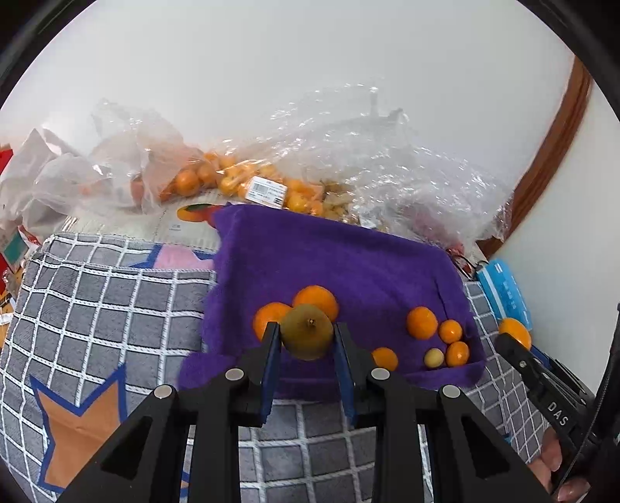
How far from the camera would you say the purple towel at (329, 255) is in mm?
Answer:
311 millimeters
Is the brownish-green fruit at (306, 331) less than 50 millimeters away from where the picture was taken?
Answer:
no
What's the distance to pixel (441, 159) from the camera position in mm?
Answer:
262 millimeters
Which one is farther, camera-wise: pixel (133, 133) or pixel (165, 191)?
Answer:
pixel (165, 191)
Tell me the distance from the viewpoint to pixel (257, 394). I need it in mm.
Answer:
71 millimeters
how far away is pixel (205, 311) from the camera in this shot
I need it in mm.
Answer:
189 millimeters
does pixel (136, 397) sit closer to the lens than pixel (381, 190) does
Answer:
yes
